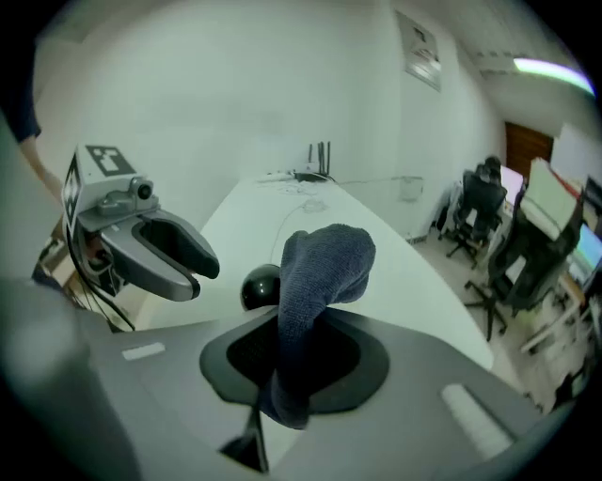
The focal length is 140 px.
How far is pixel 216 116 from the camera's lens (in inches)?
26.39

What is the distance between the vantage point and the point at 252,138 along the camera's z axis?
0.808 metres

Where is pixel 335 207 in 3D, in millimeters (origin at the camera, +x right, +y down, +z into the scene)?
(140, -110, 519)

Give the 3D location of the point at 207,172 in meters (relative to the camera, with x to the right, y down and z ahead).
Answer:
(-0.643, -0.455, 0.859)

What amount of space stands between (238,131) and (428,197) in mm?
1764

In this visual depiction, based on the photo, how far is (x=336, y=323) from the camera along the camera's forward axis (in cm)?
7.2

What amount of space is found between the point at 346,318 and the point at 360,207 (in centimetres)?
51.7

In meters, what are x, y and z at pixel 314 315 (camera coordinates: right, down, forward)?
(0.010, 0.047, 0.078)

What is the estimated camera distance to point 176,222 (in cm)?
13.6

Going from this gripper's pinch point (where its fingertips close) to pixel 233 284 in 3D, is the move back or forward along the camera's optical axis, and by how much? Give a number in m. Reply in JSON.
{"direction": "forward", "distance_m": 0.148}

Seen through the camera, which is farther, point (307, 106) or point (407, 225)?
point (407, 225)

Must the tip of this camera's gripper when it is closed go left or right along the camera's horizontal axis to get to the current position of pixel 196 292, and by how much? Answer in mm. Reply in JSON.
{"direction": "left", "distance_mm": 75}

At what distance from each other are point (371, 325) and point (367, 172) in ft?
3.608

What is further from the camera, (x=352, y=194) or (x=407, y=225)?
(x=407, y=225)

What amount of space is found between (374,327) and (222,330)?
80mm

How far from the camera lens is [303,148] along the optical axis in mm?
910

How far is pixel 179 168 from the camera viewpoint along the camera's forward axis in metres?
0.789

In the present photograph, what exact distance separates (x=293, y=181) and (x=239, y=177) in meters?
0.417

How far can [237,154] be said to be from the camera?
0.844 meters

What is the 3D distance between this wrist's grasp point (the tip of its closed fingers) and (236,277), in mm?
201

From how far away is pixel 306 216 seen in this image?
46.6cm

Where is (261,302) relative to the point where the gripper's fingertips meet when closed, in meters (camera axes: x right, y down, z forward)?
(-0.027, 0.007, 0.015)

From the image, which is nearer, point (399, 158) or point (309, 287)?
point (309, 287)

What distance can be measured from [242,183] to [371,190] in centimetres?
91.4

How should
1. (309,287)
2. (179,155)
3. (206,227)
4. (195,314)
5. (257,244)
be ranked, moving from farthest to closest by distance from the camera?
(179,155) → (206,227) → (257,244) → (195,314) → (309,287)

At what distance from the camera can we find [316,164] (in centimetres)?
76.0

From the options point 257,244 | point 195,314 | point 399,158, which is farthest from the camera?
point 399,158
